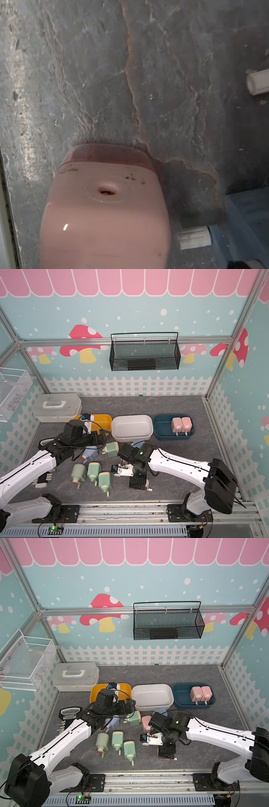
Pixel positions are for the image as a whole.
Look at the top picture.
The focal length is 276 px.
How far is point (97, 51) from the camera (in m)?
0.163
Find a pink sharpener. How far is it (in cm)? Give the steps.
Position in the image: (105, 258)
Endpoints: (40, 236), (167, 260)
Size in the image = √((167 - 40)² + (260 - 236)²) = 129 px
Real size ≈ 5.1 cm
Distance = focal length × real size / size in the image = 276 × 5.1 / 129 = 10.9 cm
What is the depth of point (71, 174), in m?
0.132
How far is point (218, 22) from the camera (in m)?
0.156
